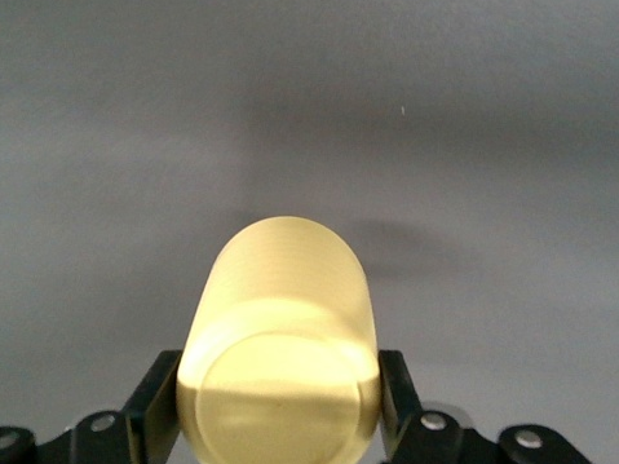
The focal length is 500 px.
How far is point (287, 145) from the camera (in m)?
0.281
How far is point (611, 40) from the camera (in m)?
0.268
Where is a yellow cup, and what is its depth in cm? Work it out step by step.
Pixel: (278, 380)
Edge pixels: (182, 357), (376, 357)
Apparent span = 376 - 182 = 194 px
True span ~ 5.3 cm
Depth = focal length * true span / apparent span = 500 * 5.3 / 194 = 13.7 cm
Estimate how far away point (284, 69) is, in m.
0.274
